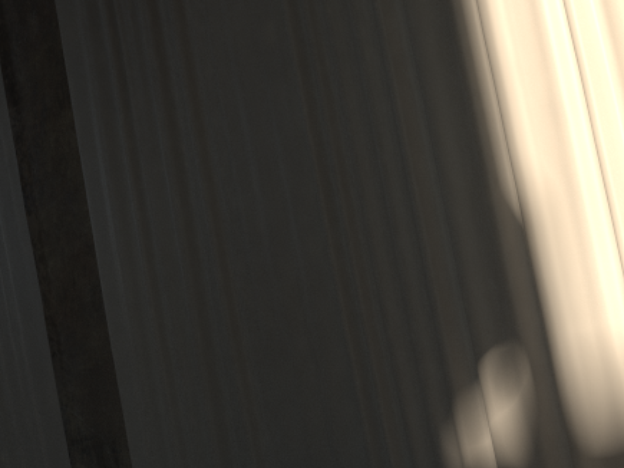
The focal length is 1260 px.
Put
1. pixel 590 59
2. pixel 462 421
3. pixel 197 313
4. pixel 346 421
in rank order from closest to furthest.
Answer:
pixel 590 59, pixel 462 421, pixel 346 421, pixel 197 313

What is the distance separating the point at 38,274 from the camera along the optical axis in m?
11.4

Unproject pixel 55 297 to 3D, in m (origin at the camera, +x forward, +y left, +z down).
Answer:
(11.20, 2.29, 0.57)

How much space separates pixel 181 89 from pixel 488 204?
306cm

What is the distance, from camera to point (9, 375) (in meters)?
11.4

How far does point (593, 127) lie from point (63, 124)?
17.7 ft

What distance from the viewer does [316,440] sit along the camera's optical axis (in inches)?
346

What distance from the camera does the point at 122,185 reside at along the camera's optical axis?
1033cm

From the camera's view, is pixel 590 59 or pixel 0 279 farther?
pixel 0 279

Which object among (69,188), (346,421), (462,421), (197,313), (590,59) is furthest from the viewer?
(69,188)

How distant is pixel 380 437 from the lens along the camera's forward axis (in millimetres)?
8439

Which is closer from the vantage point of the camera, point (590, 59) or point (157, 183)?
point (590, 59)

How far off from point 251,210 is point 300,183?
0.54 m

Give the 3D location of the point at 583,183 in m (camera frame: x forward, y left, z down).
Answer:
(7.36, -1.57, -0.29)

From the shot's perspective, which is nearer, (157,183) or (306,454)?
(306,454)

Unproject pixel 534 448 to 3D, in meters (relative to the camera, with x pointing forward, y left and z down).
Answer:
(7.53, -1.34, 1.29)

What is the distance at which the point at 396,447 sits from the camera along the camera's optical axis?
8299 millimetres

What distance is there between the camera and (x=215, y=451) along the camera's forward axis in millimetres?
9424

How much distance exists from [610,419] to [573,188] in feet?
4.44

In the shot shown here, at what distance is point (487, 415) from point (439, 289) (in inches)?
33.9

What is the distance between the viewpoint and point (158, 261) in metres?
10.0

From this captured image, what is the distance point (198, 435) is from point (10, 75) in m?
4.08

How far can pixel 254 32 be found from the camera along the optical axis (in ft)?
30.3
